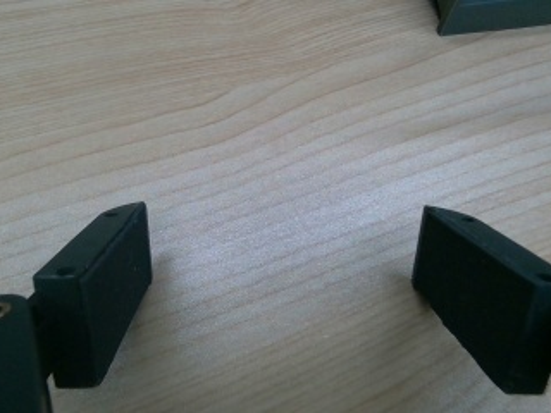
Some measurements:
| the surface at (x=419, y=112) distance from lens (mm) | 144 |
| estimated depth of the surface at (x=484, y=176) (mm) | 133 |
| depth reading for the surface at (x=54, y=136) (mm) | 128 |
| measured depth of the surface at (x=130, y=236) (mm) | 78 |
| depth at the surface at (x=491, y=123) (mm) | 144 |
